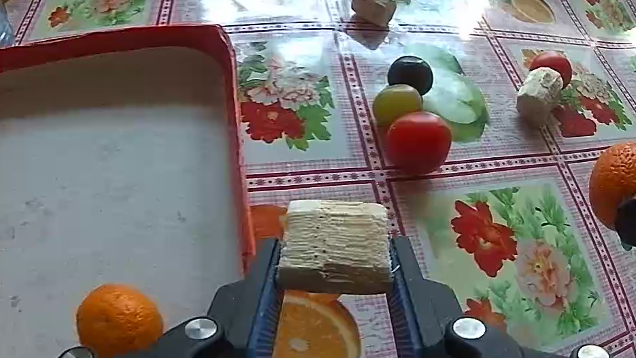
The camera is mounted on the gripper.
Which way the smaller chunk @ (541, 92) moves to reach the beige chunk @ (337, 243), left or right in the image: left.
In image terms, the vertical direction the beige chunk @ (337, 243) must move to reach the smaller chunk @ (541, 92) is up.
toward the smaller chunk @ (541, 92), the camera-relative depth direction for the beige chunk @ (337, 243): farther
